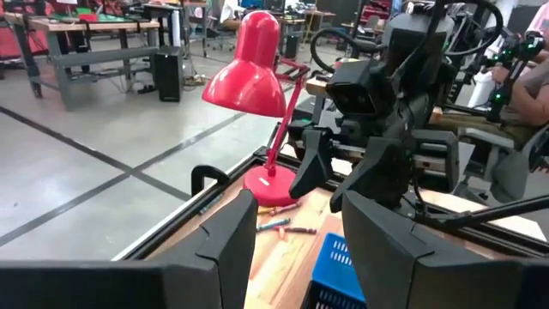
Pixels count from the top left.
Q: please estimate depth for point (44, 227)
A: 162 centimetres, roughly.
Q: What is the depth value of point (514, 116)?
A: The camera is 151 centimetres from point (514, 116).
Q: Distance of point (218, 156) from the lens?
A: About 257 centimetres.
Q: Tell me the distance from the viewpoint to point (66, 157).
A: It's about 227 centimetres away.
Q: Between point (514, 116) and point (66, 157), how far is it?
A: Estimated: 314 centimetres.
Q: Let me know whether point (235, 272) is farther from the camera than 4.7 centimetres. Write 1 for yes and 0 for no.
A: 1
